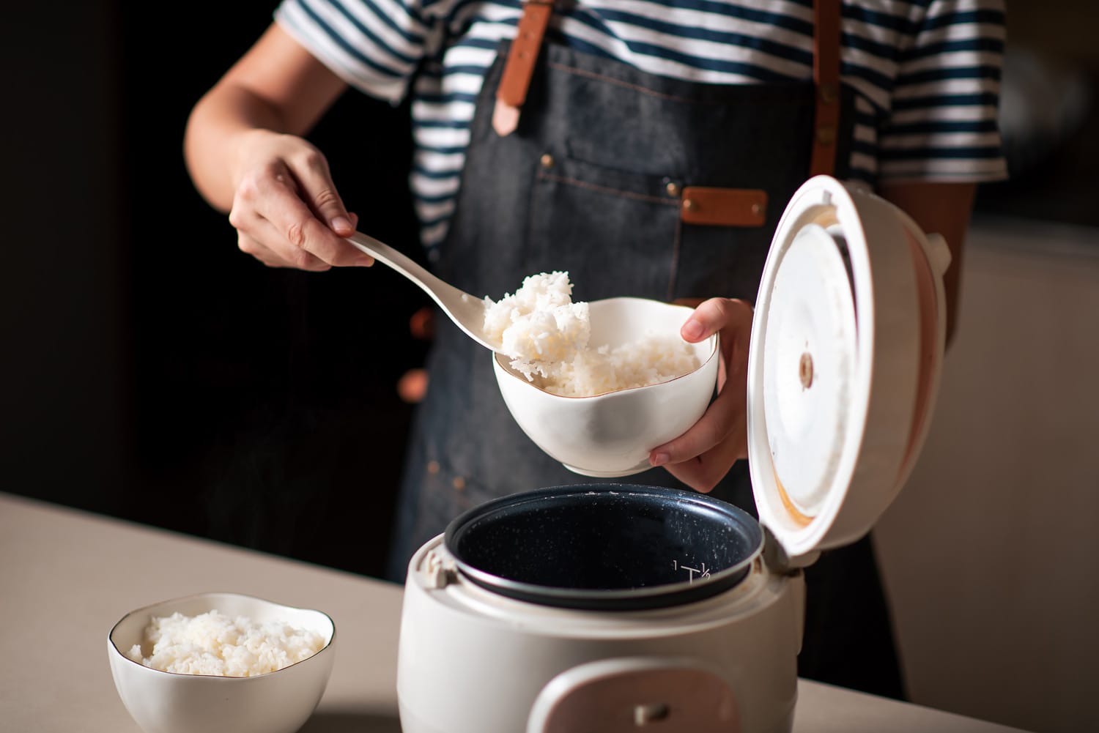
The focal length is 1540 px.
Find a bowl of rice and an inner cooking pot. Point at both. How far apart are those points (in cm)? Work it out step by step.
Bowl of rice: at (598, 374), depth ≈ 90.4 cm
Inner cooking pot: at (604, 545), depth ≈ 87.0 cm
Gap in the image plane ≈ 9.7 cm
Depth gap = 90.4 − 87.0 = 3.4 cm
Total distance = √(gap in the image plane² + depth gap²) = √(9.7² + 3.4²) = 10.3 cm
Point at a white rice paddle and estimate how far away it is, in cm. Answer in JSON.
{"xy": [433, 288], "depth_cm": 96.2}
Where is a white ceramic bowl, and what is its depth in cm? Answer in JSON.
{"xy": [618, 412], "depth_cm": 86.6}
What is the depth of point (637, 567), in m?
0.871
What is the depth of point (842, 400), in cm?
71.1
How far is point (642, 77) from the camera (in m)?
1.103
